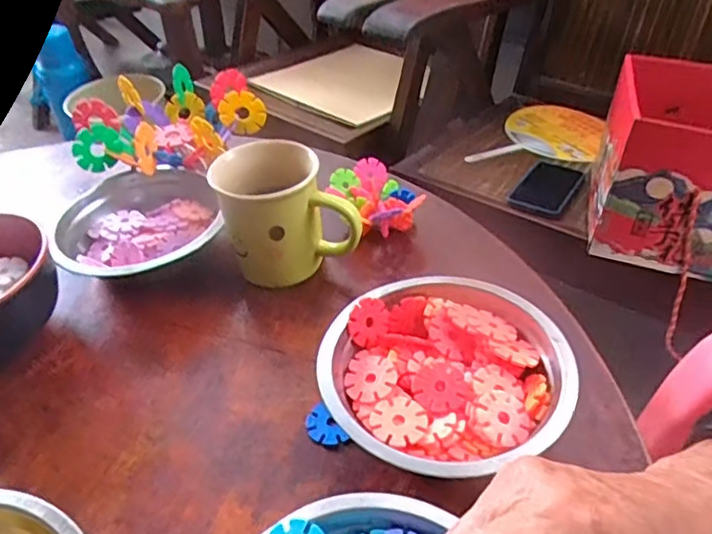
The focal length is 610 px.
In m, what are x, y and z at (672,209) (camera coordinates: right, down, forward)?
(0.357, -0.065, 0.684)

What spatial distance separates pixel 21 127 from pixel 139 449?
1602 mm

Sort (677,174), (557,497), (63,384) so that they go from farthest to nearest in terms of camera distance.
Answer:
1. (677,174)
2. (63,384)
3. (557,497)

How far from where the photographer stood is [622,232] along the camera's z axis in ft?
2.381

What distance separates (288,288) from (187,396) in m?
0.117

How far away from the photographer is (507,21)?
1170mm

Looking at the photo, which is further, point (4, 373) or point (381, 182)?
point (381, 182)

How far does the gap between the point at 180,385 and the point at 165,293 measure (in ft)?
0.329

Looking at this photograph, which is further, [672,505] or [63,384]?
[63,384]

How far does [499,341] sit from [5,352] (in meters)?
0.342

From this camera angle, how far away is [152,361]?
0.425m

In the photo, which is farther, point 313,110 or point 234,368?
point 313,110

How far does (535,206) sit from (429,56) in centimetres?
31.7

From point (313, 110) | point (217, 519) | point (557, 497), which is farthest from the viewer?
point (313, 110)

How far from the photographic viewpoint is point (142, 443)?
37.6 cm

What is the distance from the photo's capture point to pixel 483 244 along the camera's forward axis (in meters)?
0.498

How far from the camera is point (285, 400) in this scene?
394mm

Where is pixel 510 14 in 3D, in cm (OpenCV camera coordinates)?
(29.2, -47.6, 114.6)

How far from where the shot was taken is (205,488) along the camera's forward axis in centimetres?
35.2

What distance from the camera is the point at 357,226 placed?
0.441m

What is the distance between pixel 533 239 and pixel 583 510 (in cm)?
66.6

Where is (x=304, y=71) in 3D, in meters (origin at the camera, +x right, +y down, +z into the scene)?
(-0.103, -0.393, 1.222)

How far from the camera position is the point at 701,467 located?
0.227 metres
